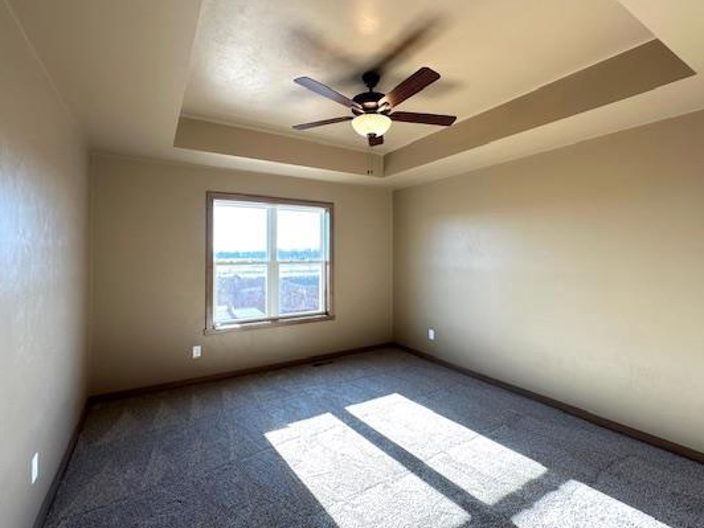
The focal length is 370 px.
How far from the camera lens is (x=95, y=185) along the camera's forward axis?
351 cm

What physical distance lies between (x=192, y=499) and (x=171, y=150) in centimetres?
279

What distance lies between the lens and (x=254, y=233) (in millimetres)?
4407

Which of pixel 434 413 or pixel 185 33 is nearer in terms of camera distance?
pixel 185 33

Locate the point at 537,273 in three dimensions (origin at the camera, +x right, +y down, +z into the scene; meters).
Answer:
(1.81, 0.08, 3.49)

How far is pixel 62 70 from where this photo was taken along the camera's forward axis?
2.01 m

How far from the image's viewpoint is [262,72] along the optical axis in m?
2.51

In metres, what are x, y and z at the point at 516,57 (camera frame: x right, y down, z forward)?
(1.07, -1.34, 2.29)

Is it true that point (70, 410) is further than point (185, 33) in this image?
Yes

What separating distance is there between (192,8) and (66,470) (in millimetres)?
2819

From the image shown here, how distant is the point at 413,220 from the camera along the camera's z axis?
4.96 m

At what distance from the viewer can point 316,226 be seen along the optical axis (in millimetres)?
4835

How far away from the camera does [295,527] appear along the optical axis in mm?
1947

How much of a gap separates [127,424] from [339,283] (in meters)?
2.67

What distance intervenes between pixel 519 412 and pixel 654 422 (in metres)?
0.95

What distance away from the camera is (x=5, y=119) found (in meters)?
1.50

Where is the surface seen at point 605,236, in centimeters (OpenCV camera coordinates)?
(211, -24, 296)

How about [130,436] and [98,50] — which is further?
[130,436]

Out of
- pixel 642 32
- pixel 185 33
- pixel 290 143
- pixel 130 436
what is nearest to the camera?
pixel 185 33

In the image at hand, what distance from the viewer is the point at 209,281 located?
4.03 meters

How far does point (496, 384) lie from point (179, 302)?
344 cm

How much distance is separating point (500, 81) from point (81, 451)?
4.00m

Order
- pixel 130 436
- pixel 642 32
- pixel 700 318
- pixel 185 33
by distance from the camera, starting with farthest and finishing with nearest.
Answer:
1. pixel 130 436
2. pixel 700 318
3. pixel 642 32
4. pixel 185 33
